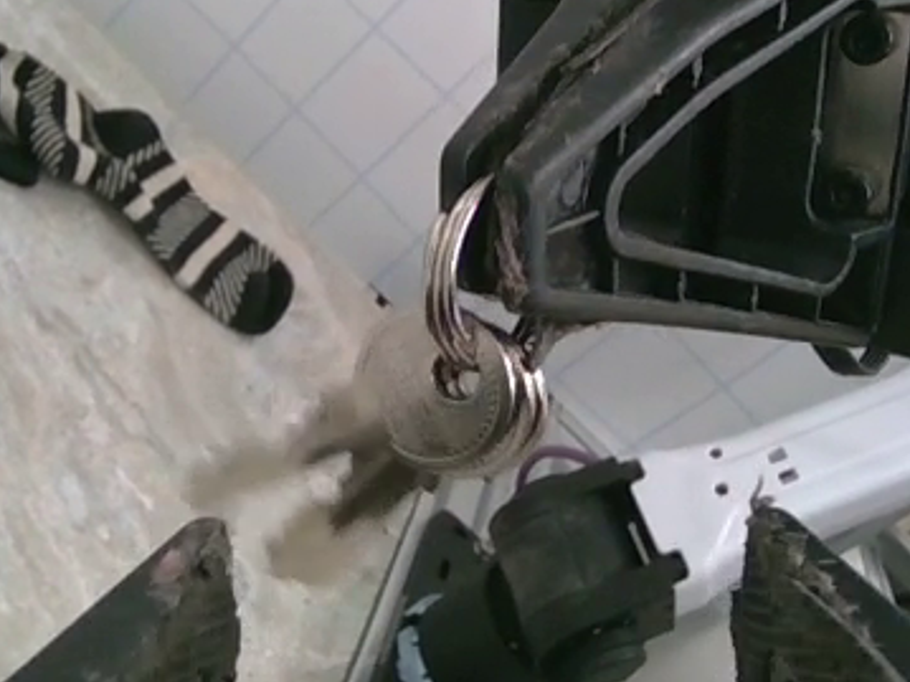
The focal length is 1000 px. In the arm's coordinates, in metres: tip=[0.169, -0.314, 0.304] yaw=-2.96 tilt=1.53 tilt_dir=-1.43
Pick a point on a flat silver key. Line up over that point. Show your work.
Flat silver key: pixel (437, 399)
Going straight down, the gripper lands: below the picture
Error right in the picture ~ -0.013 m
Error up in the picture ~ 0.007 m
Picture right, in the arm's axes = (cos(yaw), sin(yaw)) = (cos(-2.96), sin(-2.96)) = (-0.984, -0.181)
Picture up, in the arm's axes = (-sin(yaw), cos(yaw)) = (0.181, -0.984)
Move = error right * picture right + error up * picture up = -0.013 * (-0.984, -0.181) + 0.007 * (0.181, -0.984) = (0.014, -0.005) m
Goal = tip + move = (0.169, -0.314) + (0.014, -0.005) = (0.183, -0.319) m
Length of the move = sqrt(0.014**2 + (-0.005)**2) = 0.015 m
Lined up before the move (within 0.02 m)? 0.015 < 0.02, so yes
